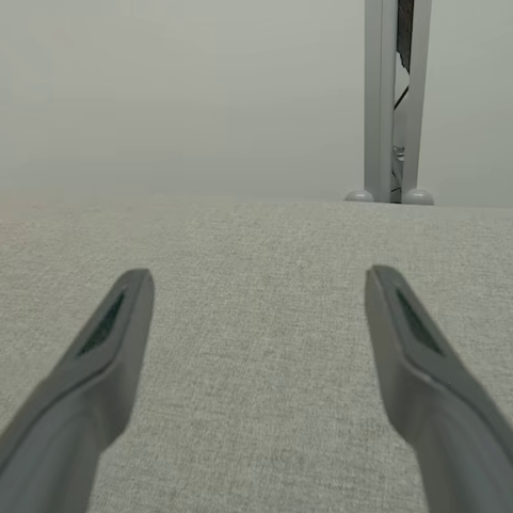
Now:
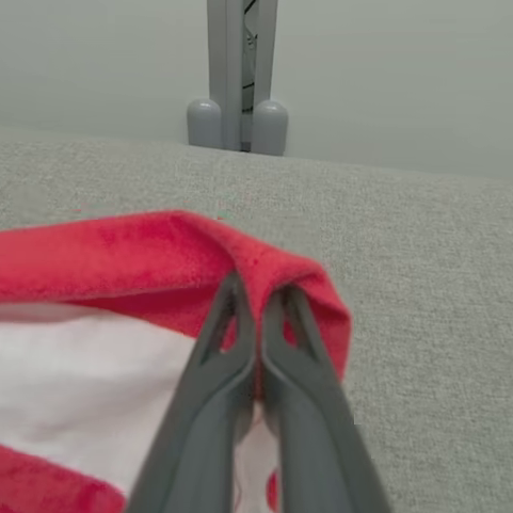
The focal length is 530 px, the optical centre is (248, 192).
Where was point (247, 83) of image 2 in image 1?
[396, 183]
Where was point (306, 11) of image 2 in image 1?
[449, 115]
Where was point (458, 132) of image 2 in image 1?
out of view
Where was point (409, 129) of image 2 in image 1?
out of view
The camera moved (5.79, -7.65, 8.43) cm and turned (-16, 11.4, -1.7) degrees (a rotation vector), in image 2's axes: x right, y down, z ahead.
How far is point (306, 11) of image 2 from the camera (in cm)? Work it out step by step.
Same point in image 1: (449, 115)
Lens distortion: small
Without the rotation = (449, 115) rotated by (16, -11.4, 1.7) degrees = (350, -33)
Parallax in x = 350 - 306 = 44 px
Pixels from centre = 350 - 248 = 102 px
Depth = (focal length * move right - pixels from centre * move ahead) / parallax = (530 * 5.79 - 102 * 8.43) / 44 = (3068.7 - 859.86) / 44 = 2208.84 / 44 = 50.2 cm
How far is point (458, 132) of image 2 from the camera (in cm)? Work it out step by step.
Same point in image 1: out of view, so can't triangulate
Depth ~ 55.1 cm
